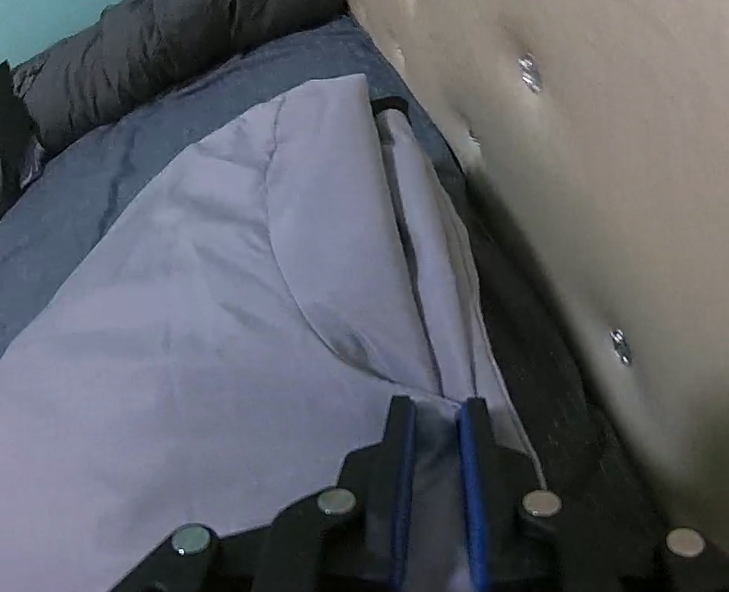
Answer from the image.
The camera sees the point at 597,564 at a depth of 2.2 in.
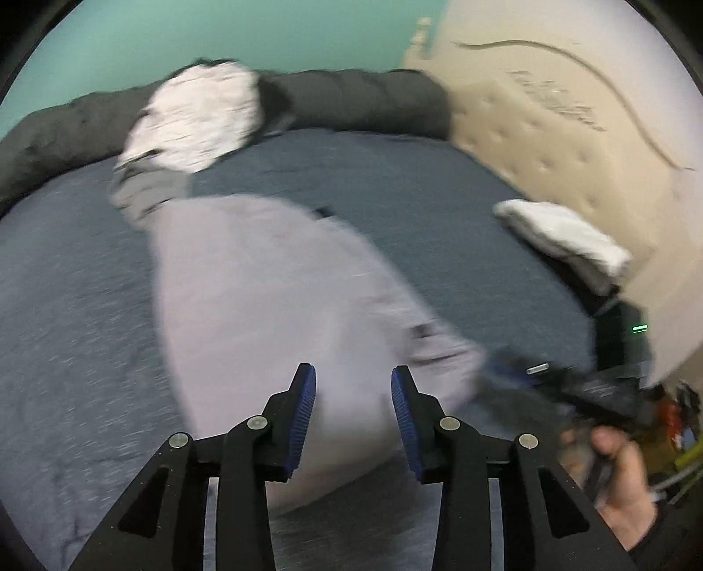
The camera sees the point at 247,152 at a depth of 20.1 in.
